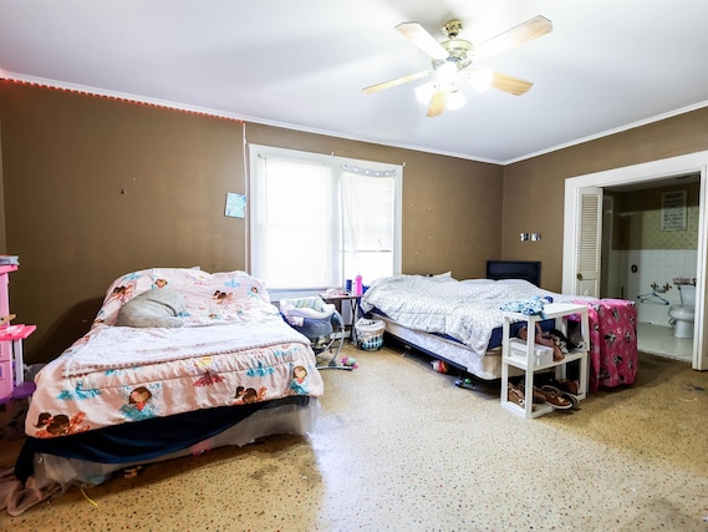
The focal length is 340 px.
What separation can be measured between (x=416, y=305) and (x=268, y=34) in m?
2.46

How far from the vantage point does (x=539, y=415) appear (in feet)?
7.50

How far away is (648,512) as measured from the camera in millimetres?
1432

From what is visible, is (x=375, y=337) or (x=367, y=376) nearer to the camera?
(x=367, y=376)

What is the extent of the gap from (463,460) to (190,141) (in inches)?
139

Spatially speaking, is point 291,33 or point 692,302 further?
point 692,302

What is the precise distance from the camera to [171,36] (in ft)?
7.24

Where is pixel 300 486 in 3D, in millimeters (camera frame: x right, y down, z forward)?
(-257, 1057, 1612)

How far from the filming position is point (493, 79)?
7.10 feet

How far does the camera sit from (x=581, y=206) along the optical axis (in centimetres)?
408

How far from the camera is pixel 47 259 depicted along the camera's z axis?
9.62 feet

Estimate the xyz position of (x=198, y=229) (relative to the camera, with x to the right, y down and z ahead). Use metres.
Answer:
(-1.59, -0.37, 3.43)

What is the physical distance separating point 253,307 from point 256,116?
2047 millimetres

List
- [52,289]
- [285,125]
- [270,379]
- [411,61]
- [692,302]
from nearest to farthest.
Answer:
[270,379] < [411,61] < [52,289] < [285,125] < [692,302]

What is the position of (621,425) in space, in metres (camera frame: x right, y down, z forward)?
(1.72, 1.02, 2.14)

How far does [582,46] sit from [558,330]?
1966 millimetres

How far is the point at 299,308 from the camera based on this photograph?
9.99 feet

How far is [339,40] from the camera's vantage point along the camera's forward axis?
7.24ft

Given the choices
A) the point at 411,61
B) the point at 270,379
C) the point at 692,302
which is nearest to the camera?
the point at 270,379

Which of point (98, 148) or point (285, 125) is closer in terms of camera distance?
point (98, 148)

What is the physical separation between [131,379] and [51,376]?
12.3 inches

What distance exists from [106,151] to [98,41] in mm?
1065

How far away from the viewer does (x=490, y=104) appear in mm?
3090
